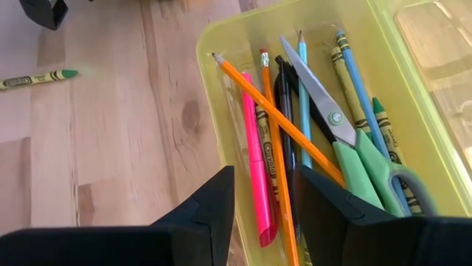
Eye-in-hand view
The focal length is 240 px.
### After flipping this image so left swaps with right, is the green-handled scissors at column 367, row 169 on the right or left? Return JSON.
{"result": "left"}

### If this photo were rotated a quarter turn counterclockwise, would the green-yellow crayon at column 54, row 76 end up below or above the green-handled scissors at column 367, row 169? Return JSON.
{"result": "below"}

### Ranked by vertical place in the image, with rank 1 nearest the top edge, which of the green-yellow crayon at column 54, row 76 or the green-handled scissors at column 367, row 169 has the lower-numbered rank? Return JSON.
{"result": "the green-yellow crayon"}

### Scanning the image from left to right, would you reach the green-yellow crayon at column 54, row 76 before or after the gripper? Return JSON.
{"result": "before"}

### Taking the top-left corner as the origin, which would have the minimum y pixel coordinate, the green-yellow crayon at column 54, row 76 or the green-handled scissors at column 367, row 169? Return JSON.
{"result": "the green-yellow crayon"}

